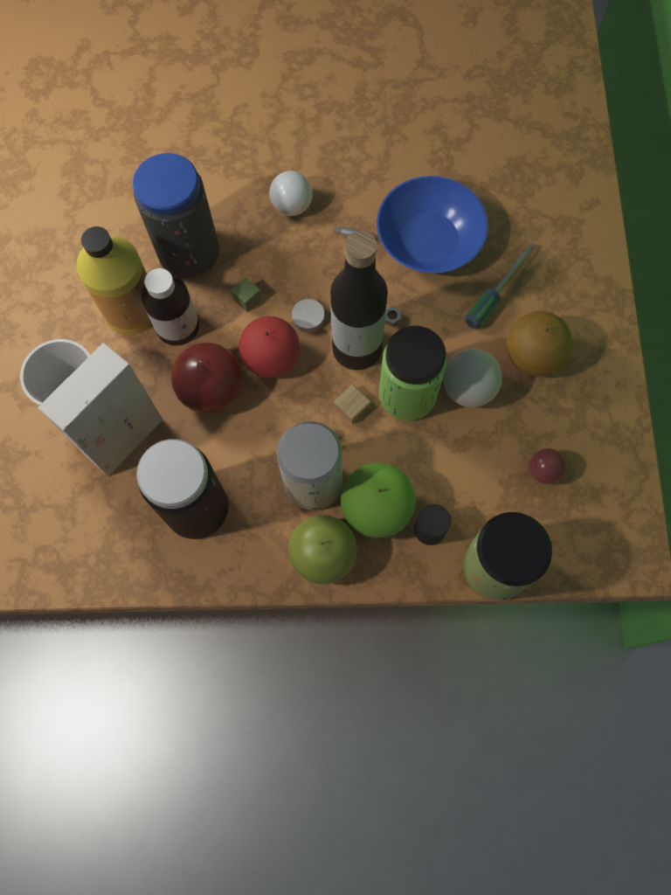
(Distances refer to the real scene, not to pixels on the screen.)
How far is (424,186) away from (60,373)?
49.4 cm

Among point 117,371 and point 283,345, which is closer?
point 117,371

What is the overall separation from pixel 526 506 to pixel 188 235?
48.8 cm

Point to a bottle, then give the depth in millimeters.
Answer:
(358, 305), 863 millimeters

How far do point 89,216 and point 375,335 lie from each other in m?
0.419

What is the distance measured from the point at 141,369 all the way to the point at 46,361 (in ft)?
0.383

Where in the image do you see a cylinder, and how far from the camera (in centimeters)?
(432, 524), 90.0 centimeters

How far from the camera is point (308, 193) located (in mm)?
1039

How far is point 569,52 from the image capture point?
1146mm

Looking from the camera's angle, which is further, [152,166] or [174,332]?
[174,332]

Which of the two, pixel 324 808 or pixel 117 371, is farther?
pixel 324 808

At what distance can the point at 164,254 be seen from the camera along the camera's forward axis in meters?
0.997

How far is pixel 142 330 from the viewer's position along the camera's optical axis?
1.024 meters

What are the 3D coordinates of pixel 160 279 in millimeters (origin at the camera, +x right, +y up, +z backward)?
(-190, 183, -922)

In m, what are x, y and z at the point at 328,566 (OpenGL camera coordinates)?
(-0.008, -0.123, -0.876)

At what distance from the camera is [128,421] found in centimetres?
92.0

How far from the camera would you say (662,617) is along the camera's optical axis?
4.385ft

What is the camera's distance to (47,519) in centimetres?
95.7

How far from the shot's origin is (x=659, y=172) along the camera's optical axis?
1.311 meters
